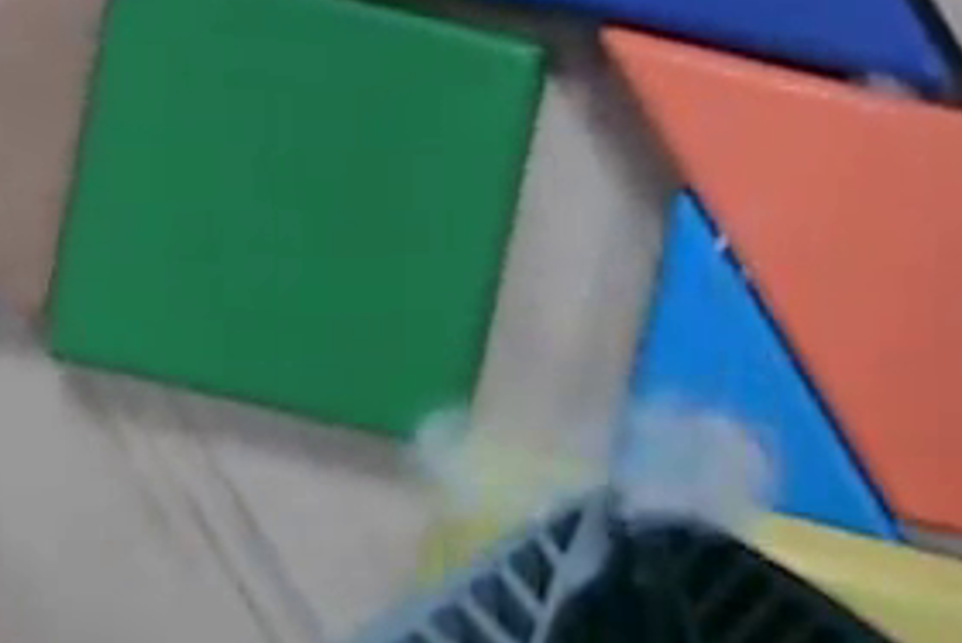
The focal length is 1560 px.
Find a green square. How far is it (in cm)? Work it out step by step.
Location: (300, 159)
Edge pixels: (81, 149), (502, 248)
Size in pixels = √((502 - 81)² + (248 - 149)²) = 432 px
True size ≈ 3.3 cm
Depth = focal length × true size / size in pixels = 1560 × 3.3 / 432 = 11.9 cm
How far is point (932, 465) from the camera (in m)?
0.123
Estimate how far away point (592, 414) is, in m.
0.128
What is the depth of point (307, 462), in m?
0.128
